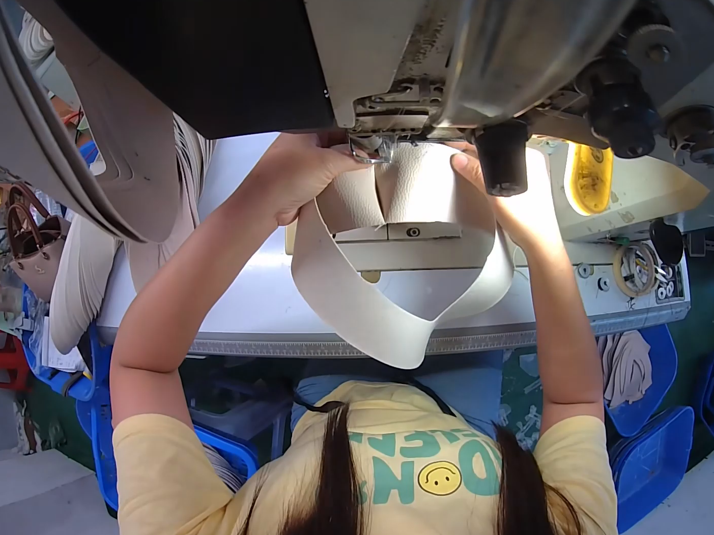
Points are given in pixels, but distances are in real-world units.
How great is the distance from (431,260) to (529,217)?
20.4 cm

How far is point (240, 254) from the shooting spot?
0.764ft

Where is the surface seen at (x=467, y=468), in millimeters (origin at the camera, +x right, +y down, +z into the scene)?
(96, 176, 220)

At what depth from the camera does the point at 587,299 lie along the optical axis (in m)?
0.385

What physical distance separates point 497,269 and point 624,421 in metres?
1.276

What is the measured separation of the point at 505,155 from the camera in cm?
10.8

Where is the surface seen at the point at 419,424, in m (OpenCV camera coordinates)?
(0.076, 0.191, 0.341)

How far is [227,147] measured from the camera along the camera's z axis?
19.02 inches

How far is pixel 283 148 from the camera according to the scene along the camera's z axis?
20.7cm

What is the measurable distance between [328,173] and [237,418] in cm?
77.0

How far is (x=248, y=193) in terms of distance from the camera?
204mm

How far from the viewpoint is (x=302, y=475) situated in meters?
0.204

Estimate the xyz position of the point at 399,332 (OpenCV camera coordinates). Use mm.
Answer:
(35, 53, 251)

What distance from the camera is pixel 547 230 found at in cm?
22.0

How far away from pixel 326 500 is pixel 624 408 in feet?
4.789

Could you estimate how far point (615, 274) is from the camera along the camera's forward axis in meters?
0.377

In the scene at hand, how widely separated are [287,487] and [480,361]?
440mm
